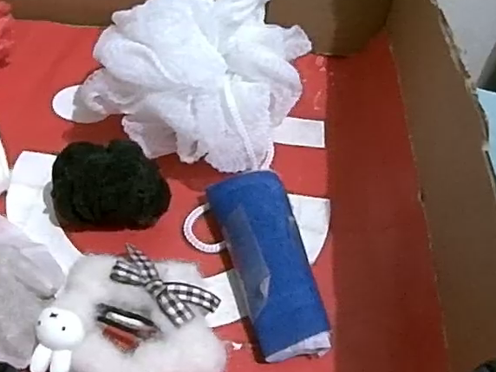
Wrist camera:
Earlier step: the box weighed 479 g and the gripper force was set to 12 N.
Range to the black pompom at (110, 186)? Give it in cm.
18.5 cm.
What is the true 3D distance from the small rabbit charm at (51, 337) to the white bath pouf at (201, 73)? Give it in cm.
11.0 cm.
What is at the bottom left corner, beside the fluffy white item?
A small white rabbit figure
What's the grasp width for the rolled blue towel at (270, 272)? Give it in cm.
2.6 cm.
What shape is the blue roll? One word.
Cylindrical
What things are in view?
A white mesh bath pouf, a black fuzzy ball, a blue roll, a fluffy white item with a checked bow, and a small rabbit figure are in a cardboard box with a red base.
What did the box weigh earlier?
The box weighed 479 g.
